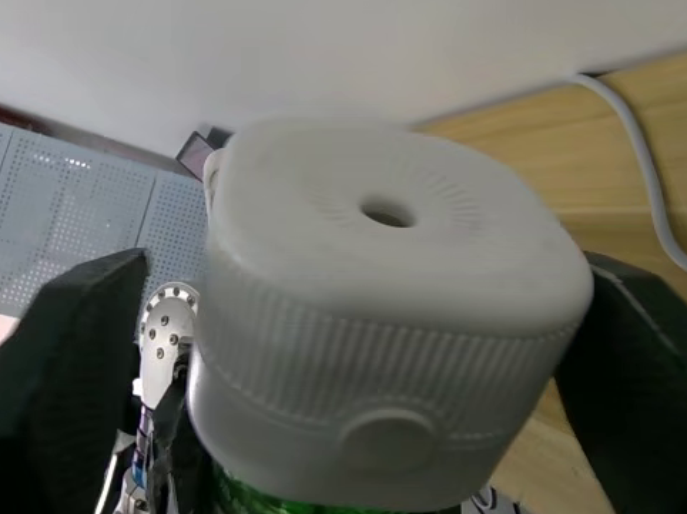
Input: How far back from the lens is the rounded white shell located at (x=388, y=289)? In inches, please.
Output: 2.6 inches
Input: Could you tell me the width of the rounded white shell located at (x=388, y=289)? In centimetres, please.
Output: 5.0 centimetres
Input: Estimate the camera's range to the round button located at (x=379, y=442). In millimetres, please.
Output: 73 millimetres
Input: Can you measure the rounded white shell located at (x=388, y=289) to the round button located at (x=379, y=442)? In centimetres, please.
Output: 2.2 centimetres
